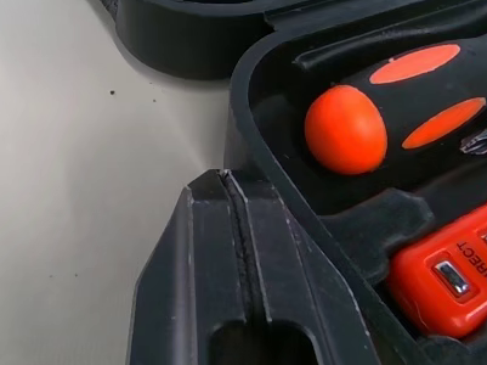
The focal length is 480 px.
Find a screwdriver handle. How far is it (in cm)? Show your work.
Position in the image: (403, 106)
Endpoints: (414, 48), (454, 130)
Size in the image = √((454 − 414)² + (130 − 48)²) = 91 px
Actual size ≈ 2.3 cm
Depth = focal length × actual size ÷ size in the image = 480 × 2.3 ÷ 91 = 12.1 cm
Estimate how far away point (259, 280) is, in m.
0.063
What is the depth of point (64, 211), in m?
0.121
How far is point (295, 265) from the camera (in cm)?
6.7
